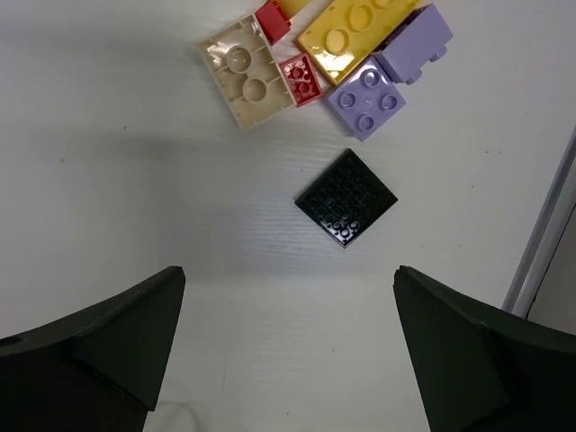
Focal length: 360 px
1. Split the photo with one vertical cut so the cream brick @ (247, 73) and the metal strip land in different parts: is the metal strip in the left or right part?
Right
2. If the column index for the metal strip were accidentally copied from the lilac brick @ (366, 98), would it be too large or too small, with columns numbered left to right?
Too small
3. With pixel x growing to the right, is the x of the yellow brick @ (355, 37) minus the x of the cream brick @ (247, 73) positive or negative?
Positive
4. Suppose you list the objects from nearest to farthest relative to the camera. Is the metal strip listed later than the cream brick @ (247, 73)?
Yes
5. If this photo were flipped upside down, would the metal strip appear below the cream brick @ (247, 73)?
No
